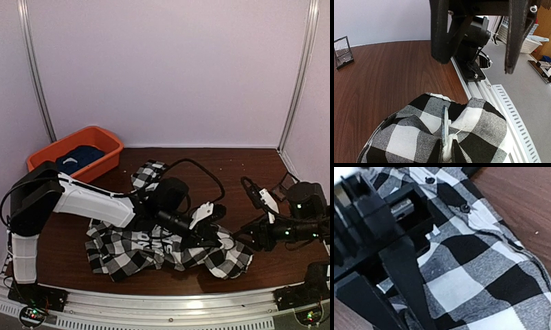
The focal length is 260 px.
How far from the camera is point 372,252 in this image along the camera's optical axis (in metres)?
0.14

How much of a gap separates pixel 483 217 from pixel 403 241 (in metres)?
0.17

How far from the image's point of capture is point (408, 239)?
5.75 inches

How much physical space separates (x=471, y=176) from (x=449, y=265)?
0.17m

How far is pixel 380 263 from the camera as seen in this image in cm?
15.6

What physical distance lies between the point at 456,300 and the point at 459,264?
0.04m

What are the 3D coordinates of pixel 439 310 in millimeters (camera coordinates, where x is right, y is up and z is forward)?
(-2, -53, 223)

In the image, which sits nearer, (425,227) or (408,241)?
(408,241)

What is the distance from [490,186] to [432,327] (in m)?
0.26

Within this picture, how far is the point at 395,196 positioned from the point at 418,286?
0.05 metres

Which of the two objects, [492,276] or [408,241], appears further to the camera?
[492,276]

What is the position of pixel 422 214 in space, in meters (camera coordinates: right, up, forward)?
(-0.012, 0.022, 0.168)

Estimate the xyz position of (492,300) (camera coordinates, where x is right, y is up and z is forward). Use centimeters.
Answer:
(4.1, -4.2, 21.1)

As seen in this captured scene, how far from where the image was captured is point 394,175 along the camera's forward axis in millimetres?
373

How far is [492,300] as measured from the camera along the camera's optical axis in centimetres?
21.2

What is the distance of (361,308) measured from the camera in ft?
0.45

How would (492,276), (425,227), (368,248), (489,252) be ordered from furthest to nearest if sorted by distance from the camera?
(489,252), (492,276), (425,227), (368,248)

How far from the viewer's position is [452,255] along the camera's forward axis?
0.869 feet

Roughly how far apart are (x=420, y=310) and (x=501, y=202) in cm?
23.2

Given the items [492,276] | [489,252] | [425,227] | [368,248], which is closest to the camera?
[368,248]

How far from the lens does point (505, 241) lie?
0.27m

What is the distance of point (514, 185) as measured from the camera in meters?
0.35

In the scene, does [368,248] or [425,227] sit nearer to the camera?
[368,248]
